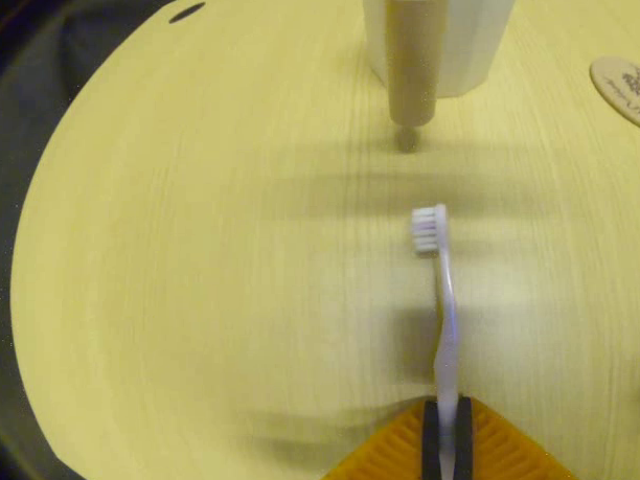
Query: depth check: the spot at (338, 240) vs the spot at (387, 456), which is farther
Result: spot at (338, 240)
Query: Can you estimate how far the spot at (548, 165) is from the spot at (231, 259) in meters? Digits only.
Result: 0.188
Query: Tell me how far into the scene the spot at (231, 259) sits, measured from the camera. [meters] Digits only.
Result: 0.183
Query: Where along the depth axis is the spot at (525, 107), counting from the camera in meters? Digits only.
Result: 0.168
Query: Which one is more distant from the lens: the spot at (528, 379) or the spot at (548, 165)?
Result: spot at (548, 165)
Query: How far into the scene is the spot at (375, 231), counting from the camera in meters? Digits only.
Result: 0.165
